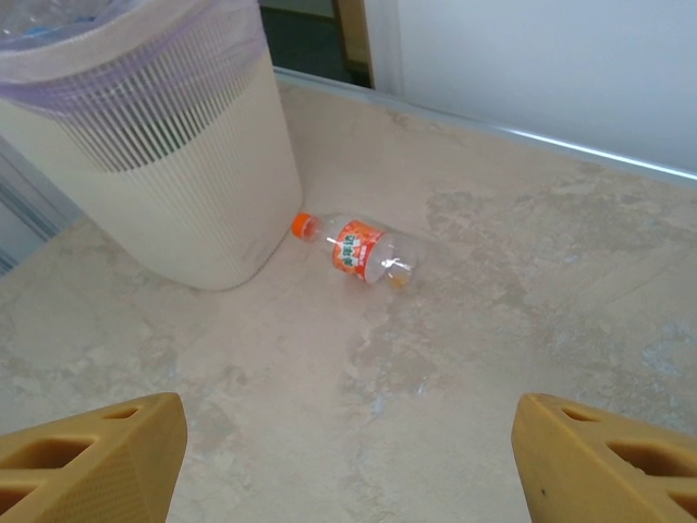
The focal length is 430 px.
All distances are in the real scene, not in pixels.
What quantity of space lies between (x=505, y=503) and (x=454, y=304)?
0.601 ft

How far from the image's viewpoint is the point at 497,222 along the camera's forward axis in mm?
501

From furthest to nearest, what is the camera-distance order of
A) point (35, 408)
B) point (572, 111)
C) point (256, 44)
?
1. point (572, 111)
2. point (35, 408)
3. point (256, 44)

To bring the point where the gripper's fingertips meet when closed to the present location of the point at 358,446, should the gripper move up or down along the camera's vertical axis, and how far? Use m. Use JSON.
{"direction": "down", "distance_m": 0.131}

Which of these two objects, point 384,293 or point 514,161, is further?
point 514,161

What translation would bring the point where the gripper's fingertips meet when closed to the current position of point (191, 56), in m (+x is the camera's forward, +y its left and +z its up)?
(0.220, 0.115, 0.183)

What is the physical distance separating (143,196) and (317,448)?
26.6cm

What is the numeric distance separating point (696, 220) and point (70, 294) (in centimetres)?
74.2

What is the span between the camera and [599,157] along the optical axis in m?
0.54

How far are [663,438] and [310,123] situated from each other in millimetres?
675

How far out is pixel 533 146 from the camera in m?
0.57

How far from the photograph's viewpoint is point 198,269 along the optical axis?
0.46m

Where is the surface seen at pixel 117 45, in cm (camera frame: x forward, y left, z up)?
(27.2, 14.7, 13.7)

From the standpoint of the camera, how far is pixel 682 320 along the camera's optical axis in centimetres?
39.4

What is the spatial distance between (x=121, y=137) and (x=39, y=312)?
35.2cm

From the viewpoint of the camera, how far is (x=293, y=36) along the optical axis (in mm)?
2584

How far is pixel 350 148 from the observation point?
0.63 meters

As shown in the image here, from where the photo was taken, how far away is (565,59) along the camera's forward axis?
0.56m

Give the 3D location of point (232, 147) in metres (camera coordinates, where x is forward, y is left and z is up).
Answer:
(0.390, 0.103, 0.101)

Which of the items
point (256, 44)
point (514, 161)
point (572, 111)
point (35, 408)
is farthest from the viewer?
point (572, 111)

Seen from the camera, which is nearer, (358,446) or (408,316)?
(358,446)

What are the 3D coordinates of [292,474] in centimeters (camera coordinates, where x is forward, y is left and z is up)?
(37.1, 4.6, -18.7)

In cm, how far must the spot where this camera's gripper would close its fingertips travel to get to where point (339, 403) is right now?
32.5

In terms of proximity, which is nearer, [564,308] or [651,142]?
[564,308]

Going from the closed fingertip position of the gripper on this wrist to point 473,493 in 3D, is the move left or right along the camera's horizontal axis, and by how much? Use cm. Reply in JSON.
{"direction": "right", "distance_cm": 10.1}

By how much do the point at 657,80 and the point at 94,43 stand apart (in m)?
0.59

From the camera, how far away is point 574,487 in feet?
0.23
